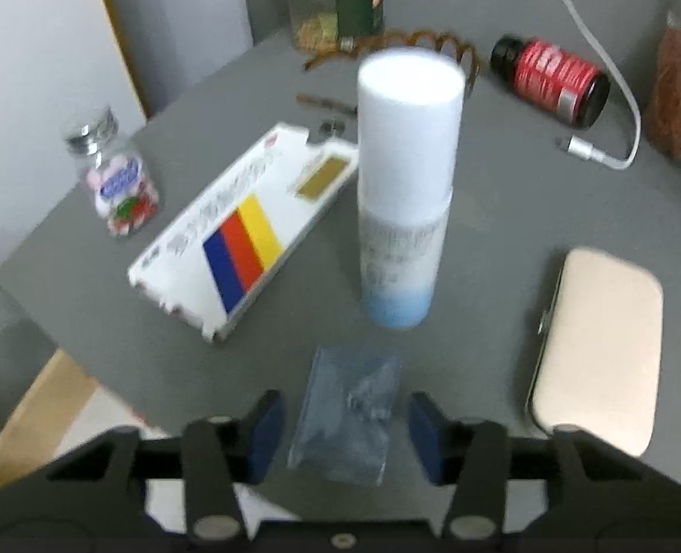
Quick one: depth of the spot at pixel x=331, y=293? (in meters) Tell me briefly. 0.222 meters or so.
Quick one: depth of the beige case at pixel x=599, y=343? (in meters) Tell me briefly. 0.175 meters or so.
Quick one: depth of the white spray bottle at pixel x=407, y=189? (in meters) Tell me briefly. 0.135 meters or so.
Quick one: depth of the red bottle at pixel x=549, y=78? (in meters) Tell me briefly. 0.281 meters or so.
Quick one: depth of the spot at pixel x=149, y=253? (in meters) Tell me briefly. 0.235 meters or so.
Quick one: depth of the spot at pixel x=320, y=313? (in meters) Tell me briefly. 0.216 meters or so.
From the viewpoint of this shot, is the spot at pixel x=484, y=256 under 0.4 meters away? Yes
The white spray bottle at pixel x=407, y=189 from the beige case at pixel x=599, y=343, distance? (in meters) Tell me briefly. Approximately 0.120 meters.
